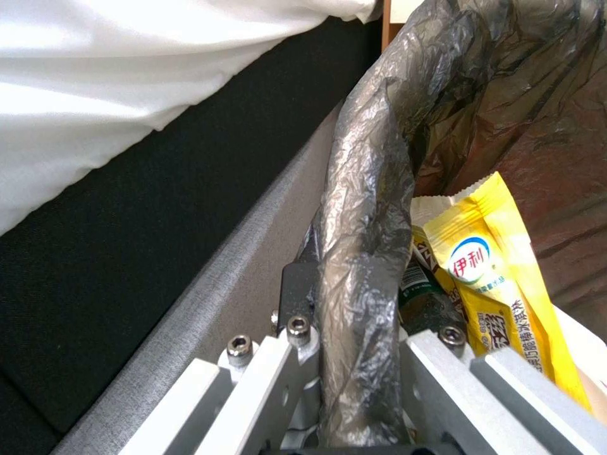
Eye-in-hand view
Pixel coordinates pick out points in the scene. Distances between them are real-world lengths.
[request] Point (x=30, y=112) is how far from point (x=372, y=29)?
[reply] 699 mm
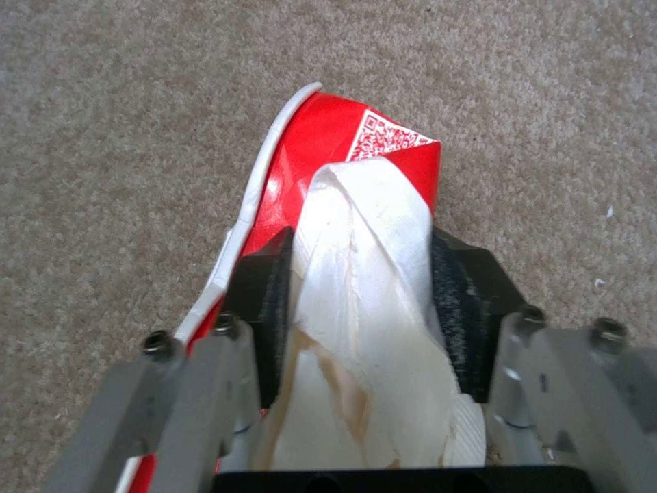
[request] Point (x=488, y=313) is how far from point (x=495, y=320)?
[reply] 2 mm
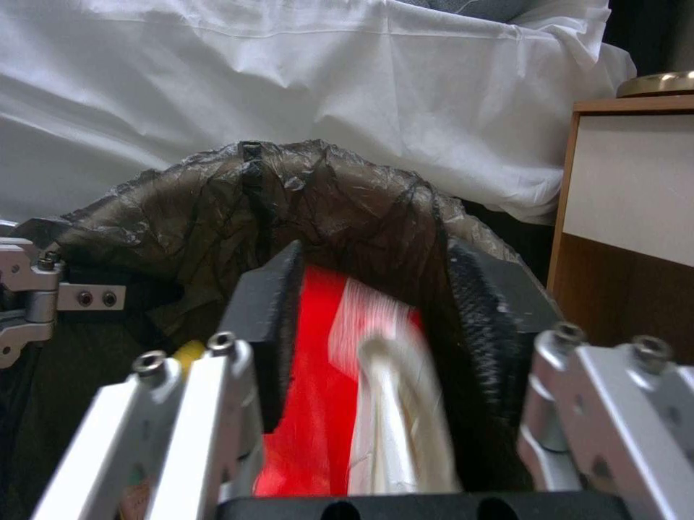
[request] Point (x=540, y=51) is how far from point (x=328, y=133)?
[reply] 396 mm
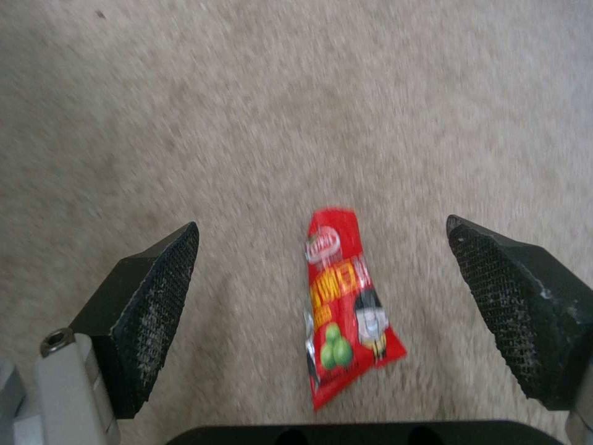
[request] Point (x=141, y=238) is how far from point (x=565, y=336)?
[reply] 187 mm
